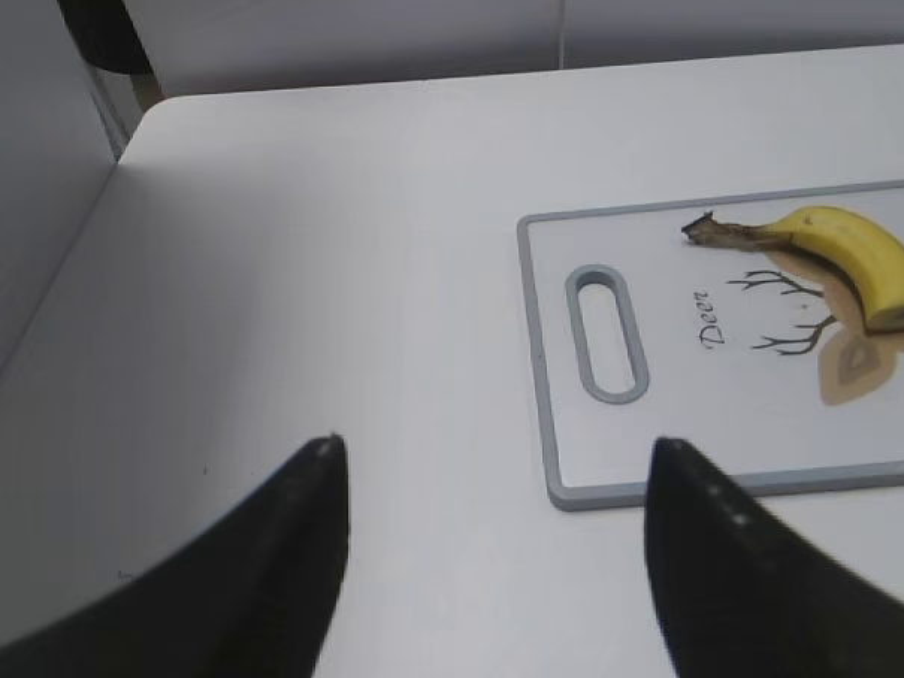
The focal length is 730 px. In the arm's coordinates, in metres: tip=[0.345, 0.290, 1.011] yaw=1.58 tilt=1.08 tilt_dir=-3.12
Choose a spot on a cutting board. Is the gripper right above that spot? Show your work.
Cutting board: pixel (738, 353)
Spot straight below the gripper: below the picture
Offset right in the picture ≈ 0.146 m
Offset up in the picture ≈ 0.213 m
Picture right, in the arm's axes = (cos(yaw), sin(yaw)) = (cos(1.58), sin(1.58)) = (-0.009, 1.000)
Picture up, in the arm's axes = (-sin(yaw), cos(yaw)) = (-1.000, -0.009)
Move = offset right × picture right + offset up × picture up = 0.146 × (-0.009, 1.000) + 0.213 × (-1.000, -0.009) = (-0.214, 0.144) m
Goal = tip + move = (0.345, 0.290) + (-0.214, 0.144) = (0.131, 0.434) m
Distance to move = √((-0.214)² + 0.144²) = 0.258 m
Lined up (within 0.02 m)? 0.258 ≥ 0.02, so no
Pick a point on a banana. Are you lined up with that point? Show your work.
Banana: pixel (894, 290)
Spot straight below the gripper: below the picture
Offset right in the picture ≈ 0.232 m
Offset up in the picture ≈ 0.234 m
Picture right, in the arm's axes = (cos(yaw), sin(yaw)) = (cos(1.58), sin(1.58)) = (-0.009, 1.000)
Picture up, in the arm's axes = (-sin(yaw), cos(yaw)) = (-1.000, -0.009)
Move = offset right × picture right + offset up × picture up = 0.232 × (-0.009, 1.000) + 0.234 × (-1.000, -0.009) = (-0.236, 0.230) m
Goal = tip + move = (0.345, 0.290) + (-0.236, 0.230) = (0.109, 0.520) m
Distance to move = √((-0.236)² + 0.230²) = 0.330 m
Lined up (within 0.02 m)? 0.330 ≥ 0.02, so no
